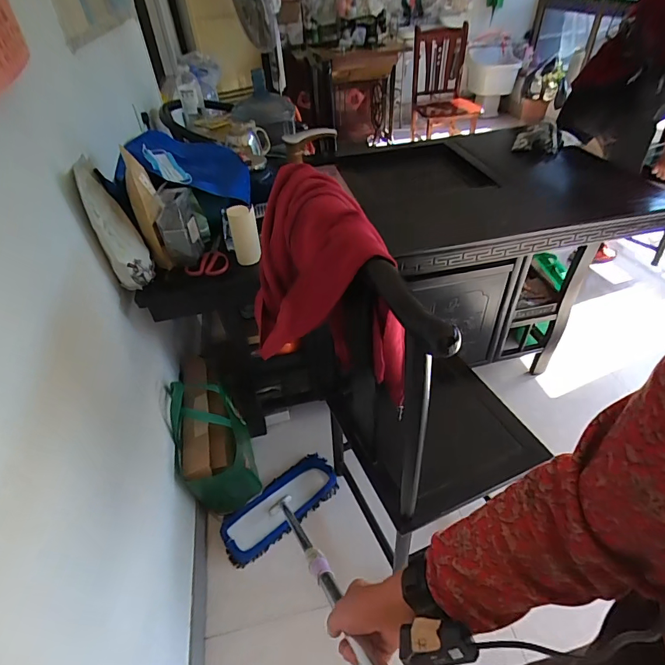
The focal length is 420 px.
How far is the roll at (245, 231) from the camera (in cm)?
101.0
